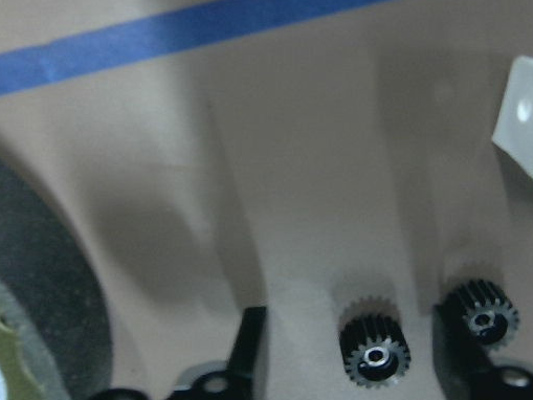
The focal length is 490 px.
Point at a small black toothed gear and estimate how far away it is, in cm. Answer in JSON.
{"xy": [489, 313], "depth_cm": 15.2}
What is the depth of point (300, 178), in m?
0.139
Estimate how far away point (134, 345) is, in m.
0.154
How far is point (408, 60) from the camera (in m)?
0.130
